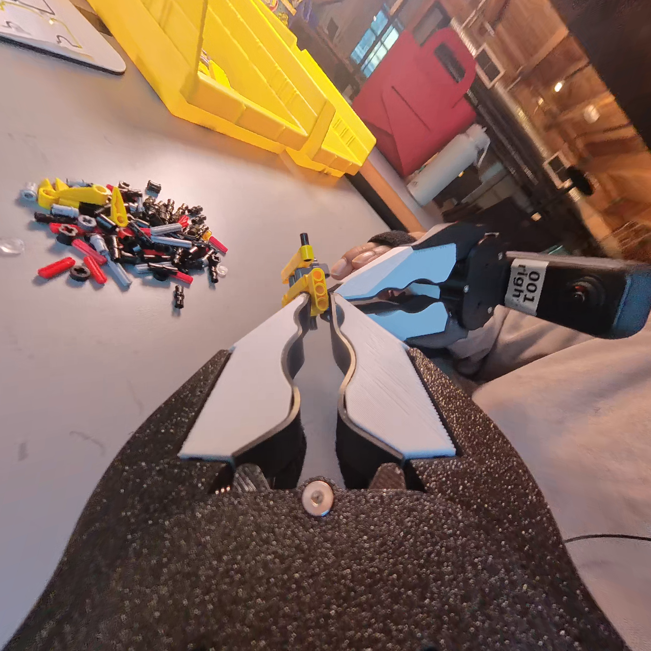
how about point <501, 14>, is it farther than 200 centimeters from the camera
Yep.

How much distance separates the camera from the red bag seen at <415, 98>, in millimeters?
It's about 846 millimeters away.

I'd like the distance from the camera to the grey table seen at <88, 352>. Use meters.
The camera is 0.126 meters from the grey table seen at <88, 352>.

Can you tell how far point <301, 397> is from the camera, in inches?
Approximately 7.8 inches.

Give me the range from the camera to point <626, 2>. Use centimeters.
242.5 centimeters from the camera.

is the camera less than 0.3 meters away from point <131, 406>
Yep.

